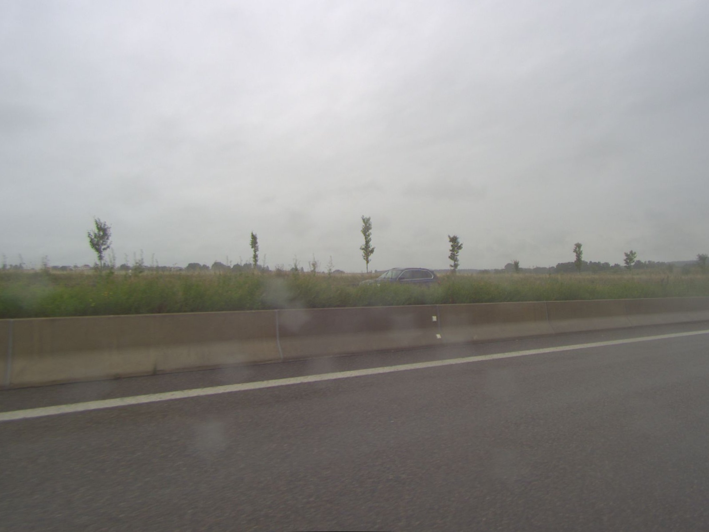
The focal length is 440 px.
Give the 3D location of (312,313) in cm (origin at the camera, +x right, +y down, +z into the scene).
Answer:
(-72, 79, 748)

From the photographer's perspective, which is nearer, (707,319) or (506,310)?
(506,310)

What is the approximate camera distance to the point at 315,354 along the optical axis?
7211mm

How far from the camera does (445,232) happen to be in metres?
43.0

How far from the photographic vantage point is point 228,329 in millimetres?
6737

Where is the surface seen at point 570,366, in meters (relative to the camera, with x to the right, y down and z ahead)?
(3.30, 1.47, 6.73)

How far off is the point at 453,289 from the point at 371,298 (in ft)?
7.31

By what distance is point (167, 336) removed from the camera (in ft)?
20.3

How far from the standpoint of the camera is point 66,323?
5.57 meters

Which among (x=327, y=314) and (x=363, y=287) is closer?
(x=327, y=314)

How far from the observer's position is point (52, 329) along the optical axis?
5.48 m

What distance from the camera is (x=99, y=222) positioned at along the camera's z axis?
1072 inches

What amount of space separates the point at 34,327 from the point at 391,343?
546 cm

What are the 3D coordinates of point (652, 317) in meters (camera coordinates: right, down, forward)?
(8.92, 1.48, 13.28)

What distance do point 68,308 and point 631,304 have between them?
14036mm

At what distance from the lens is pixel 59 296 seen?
5.88 metres

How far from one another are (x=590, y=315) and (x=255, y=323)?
9318mm

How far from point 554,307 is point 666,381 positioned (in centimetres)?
512

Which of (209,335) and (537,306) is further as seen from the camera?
(537,306)

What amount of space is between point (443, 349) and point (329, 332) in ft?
8.52

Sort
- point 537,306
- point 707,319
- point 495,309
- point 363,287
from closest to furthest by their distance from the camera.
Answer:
1. point 363,287
2. point 495,309
3. point 537,306
4. point 707,319

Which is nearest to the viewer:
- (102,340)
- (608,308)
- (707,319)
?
(102,340)

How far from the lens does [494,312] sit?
9.87 m
